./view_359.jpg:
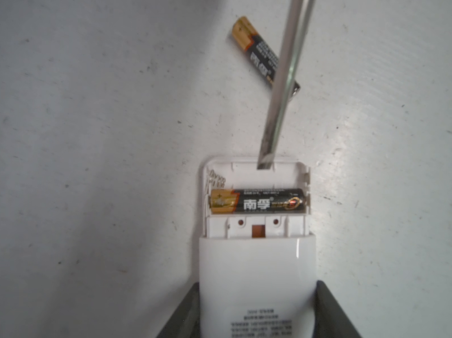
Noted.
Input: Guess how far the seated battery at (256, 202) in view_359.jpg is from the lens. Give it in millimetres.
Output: 86
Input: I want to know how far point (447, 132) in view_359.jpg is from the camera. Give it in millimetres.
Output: 92
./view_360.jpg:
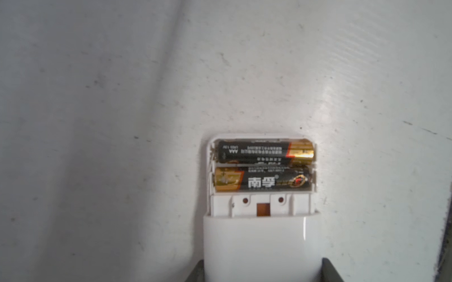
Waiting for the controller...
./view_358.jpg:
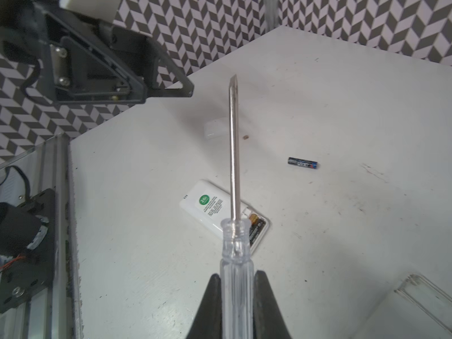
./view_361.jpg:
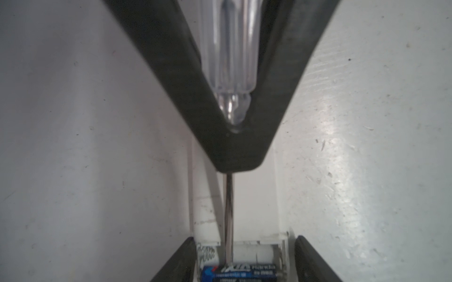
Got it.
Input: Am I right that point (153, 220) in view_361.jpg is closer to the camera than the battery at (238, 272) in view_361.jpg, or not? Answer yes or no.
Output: no
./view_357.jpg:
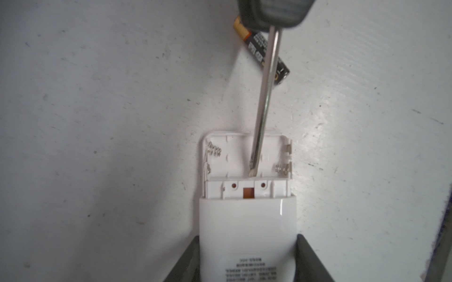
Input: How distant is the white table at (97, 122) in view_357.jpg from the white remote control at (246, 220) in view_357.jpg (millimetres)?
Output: 103
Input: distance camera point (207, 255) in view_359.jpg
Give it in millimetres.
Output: 83
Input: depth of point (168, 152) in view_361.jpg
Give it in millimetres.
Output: 109
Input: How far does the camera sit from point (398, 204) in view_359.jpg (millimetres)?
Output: 91
